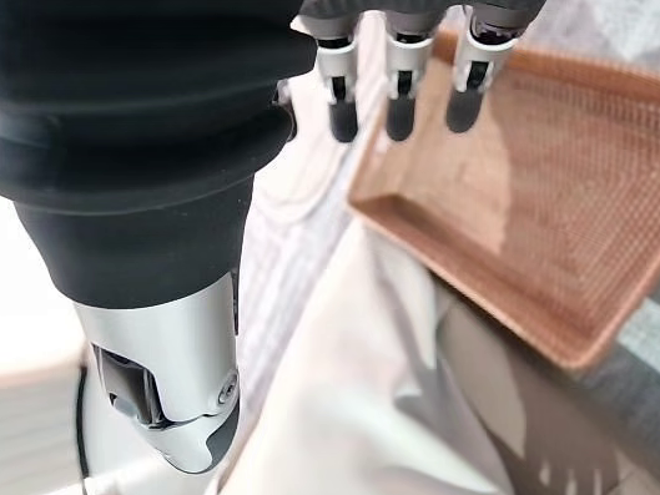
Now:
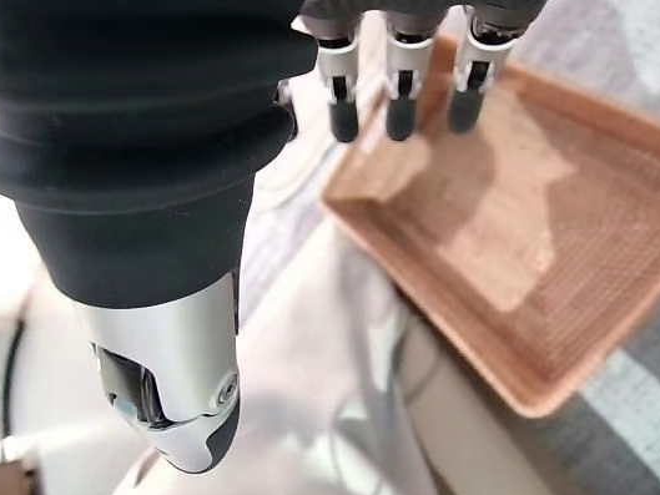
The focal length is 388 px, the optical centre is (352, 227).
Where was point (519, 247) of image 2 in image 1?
[542, 215]
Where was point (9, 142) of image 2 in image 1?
on the gripper
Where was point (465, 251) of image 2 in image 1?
[491, 228]
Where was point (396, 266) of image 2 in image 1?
[427, 252]
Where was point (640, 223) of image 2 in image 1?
[656, 172]
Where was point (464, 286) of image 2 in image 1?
[495, 261]
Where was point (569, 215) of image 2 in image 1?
[585, 176]
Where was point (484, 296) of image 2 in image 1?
[516, 267]
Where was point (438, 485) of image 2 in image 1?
[500, 447]
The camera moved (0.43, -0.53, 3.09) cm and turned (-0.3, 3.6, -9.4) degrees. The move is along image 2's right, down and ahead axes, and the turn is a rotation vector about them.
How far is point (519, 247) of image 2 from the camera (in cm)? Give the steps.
Same point in image 1: (542, 215)
Lens distortion: small
Without the rotation = (542, 215) rotated by (0.3, -3.6, 9.4) degrees = (512, 242)
Shift in x = 512 − 519 = -7 px, too small to triangulate
Estimated depth ≈ 46.4 cm
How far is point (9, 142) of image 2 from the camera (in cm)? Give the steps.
Same point in image 1: it moves with the camera, so can't triangulate
Estimated depth ≈ 4.6 cm
